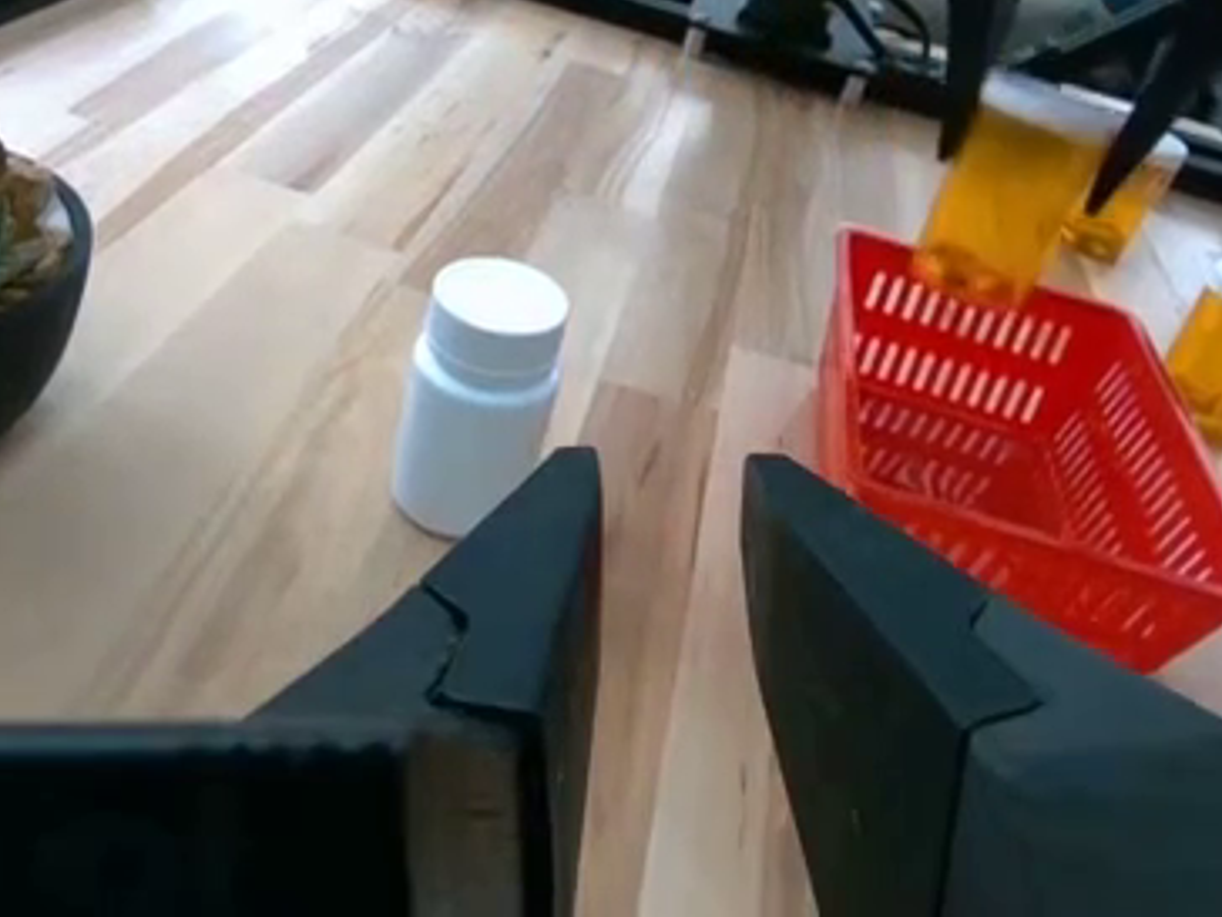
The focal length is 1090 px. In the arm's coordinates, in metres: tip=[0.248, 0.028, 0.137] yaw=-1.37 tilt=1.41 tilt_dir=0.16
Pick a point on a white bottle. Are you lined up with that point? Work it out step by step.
White bottle: at (481, 394)
Going straight down, the gripper lands: below the picture
Error right in the picture ≈ -0.019 m
Error up in the picture ≈ 0.144 m
Picture right, in the arm's axes = (cos(yaw), sin(yaw)) = (cos(-1.37), sin(-1.37)) = (0.199, -0.980)
Picture up, in the arm's axes = (-sin(yaw), cos(yaw)) = (0.980, 0.199)
Move = error right * picture right + error up * picture up = -0.019 * (0.199, -0.980) + 0.144 * (0.980, 0.199) = (0.137, 0.047) m
Goal = tip + move = (0.248, 0.028) + (0.137, 0.047) = (0.385, 0.075) m
Distance to move = sqrt(0.137^2 + 0.047^2) = 0.145 m
Lined up (within 0.02 m)? 0.145 >= 0.02, so no
